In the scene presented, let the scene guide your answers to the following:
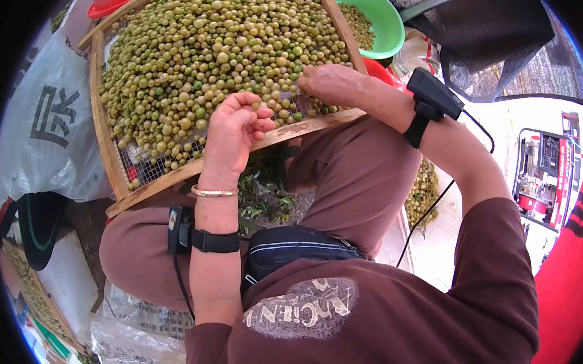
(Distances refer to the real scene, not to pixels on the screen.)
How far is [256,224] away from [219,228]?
1.408 ft

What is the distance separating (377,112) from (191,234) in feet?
0.953

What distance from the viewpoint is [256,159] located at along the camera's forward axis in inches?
23.93

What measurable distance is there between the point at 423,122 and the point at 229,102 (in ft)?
0.815

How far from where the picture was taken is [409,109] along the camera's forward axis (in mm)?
208

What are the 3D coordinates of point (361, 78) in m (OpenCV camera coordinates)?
(0.095, -0.147, 0.247)

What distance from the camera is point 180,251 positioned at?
0.233 metres

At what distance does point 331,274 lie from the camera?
237 mm

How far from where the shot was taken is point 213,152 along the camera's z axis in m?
0.221

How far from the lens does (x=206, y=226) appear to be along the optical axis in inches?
9.01

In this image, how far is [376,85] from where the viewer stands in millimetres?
236

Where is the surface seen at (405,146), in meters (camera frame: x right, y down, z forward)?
(0.162, -0.054, 0.257)

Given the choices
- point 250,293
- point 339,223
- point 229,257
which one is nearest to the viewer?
point 229,257

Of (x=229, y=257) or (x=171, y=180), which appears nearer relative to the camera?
(x=229, y=257)

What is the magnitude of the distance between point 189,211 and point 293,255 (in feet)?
0.535

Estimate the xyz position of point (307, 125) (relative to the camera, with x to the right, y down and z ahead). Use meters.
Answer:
(0.026, -0.095, 0.329)

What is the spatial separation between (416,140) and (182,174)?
1.139 ft

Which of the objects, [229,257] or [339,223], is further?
[339,223]

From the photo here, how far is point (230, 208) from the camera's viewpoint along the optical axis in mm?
252

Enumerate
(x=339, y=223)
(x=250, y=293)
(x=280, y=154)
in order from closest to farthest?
(x=250, y=293), (x=339, y=223), (x=280, y=154)

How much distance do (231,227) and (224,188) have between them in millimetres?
52

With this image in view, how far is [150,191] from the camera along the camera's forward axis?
0.301 m
